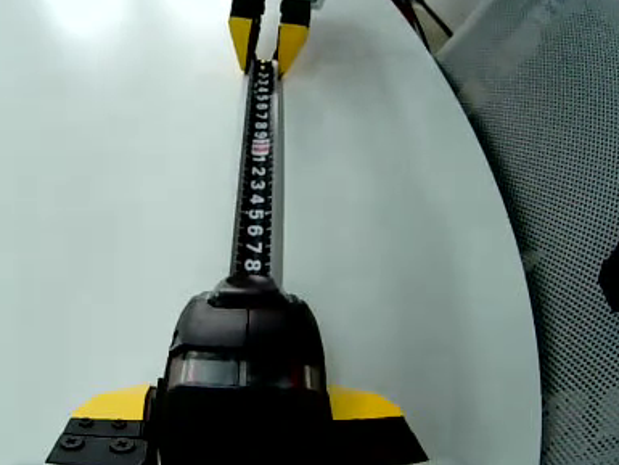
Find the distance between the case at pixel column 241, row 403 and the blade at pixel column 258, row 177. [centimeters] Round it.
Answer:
The distance is about 16 cm.
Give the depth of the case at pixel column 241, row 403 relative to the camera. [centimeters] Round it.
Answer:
It's 7 cm away.
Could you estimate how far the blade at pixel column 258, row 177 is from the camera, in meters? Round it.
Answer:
About 0.21 m from the camera.
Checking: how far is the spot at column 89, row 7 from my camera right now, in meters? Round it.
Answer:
The depth is 0.34 m.
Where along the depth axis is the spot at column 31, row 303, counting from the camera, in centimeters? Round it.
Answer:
About 14 cm.
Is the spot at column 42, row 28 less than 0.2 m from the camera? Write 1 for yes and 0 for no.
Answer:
0
